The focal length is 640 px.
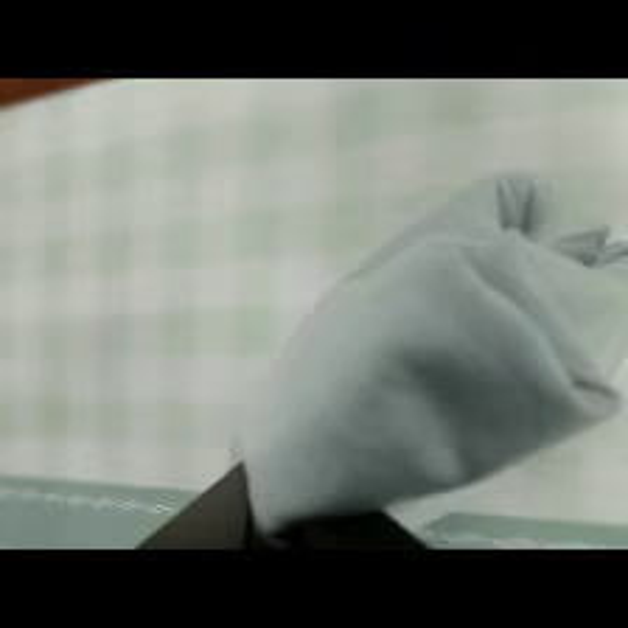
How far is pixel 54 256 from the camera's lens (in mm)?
669

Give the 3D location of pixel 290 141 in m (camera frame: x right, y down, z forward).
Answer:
(0.015, -0.174, 0.540)

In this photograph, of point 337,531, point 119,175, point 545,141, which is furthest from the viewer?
point 119,175

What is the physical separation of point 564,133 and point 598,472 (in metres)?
0.232

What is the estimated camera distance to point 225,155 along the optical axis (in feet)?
1.871

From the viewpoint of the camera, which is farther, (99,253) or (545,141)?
(99,253)

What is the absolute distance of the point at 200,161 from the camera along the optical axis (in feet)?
1.913

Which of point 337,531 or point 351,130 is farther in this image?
point 351,130

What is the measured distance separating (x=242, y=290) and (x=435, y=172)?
18.8cm

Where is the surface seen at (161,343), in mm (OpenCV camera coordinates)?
(-106, -5, 608)

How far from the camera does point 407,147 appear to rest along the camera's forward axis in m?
0.493

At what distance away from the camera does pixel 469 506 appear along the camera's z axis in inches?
18.57

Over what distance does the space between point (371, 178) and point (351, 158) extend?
0.024 metres

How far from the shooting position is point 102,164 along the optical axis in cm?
64.0

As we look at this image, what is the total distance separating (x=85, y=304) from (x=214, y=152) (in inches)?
8.04

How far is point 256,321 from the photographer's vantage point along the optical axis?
0.557m

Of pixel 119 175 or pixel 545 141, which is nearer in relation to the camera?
pixel 545 141

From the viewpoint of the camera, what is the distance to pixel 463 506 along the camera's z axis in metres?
0.473

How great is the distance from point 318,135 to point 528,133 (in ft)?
0.532

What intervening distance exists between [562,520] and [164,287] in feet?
1.263

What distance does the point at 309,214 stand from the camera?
53.3 cm

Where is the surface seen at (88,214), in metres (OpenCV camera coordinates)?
(-0.185, -0.135, 0.647)

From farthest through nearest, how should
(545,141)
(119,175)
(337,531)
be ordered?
1. (119,175)
2. (545,141)
3. (337,531)
